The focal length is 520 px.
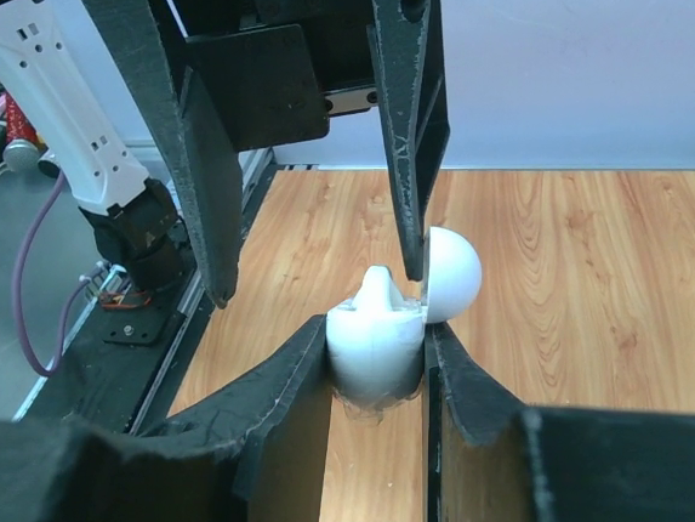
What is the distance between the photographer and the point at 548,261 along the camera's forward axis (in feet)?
1.973

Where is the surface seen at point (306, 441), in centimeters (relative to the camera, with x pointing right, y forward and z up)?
(-0.8, 10.1, -3.5)

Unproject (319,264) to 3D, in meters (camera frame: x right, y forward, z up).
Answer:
(-0.033, 0.659, -0.004)

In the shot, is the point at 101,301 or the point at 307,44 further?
the point at 101,301

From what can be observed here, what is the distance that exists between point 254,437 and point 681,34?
765mm

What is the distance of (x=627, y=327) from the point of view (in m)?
0.522

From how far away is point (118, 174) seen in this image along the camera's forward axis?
0.550 m

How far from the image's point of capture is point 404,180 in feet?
0.504

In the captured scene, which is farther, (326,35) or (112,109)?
(112,109)

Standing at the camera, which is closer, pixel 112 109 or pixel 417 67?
pixel 417 67

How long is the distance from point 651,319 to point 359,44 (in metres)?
0.480

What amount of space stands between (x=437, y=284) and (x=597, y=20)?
2.172ft

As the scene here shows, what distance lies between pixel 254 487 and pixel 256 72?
0.159 m

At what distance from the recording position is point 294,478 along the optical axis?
0.089m

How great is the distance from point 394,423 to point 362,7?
401 mm

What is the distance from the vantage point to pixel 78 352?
2.030 ft

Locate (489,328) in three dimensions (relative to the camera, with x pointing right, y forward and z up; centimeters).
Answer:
(15.4, 55.0, -7.3)

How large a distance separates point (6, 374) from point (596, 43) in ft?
2.683

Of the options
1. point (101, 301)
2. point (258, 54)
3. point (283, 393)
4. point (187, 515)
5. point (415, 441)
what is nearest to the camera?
point (187, 515)

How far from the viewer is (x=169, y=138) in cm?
16.2

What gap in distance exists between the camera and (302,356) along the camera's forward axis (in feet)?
0.360

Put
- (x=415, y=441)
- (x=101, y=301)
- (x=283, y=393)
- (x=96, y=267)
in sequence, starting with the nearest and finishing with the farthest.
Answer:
(x=283, y=393) → (x=415, y=441) → (x=101, y=301) → (x=96, y=267)

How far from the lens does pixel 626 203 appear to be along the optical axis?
0.647 metres
